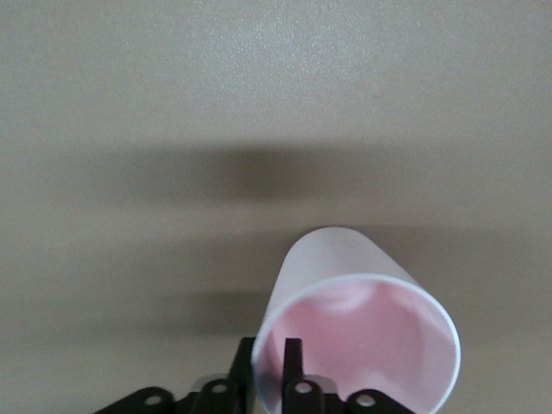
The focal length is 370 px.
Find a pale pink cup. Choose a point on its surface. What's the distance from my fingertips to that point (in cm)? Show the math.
Where the fingertips would meet: pixel (270, 361), depth ≈ 16.4 cm
Pale pink cup: pixel (374, 332), depth ≈ 18.2 cm
Ahead = object depth - fingertip depth = 18.2 - 16.4 = 1.8 cm
Right of the fingertips ≈ 5.0 cm
Down from the fingertips ≈ -0.8 cm
Total distance = sqrt(ahead^2 + right^2 + down^2) = sqrt(1.8^2 + 5.0^2 + (-0.8)^2) = 5.4 cm
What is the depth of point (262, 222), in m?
0.202
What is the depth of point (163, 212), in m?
0.198
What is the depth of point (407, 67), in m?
0.180
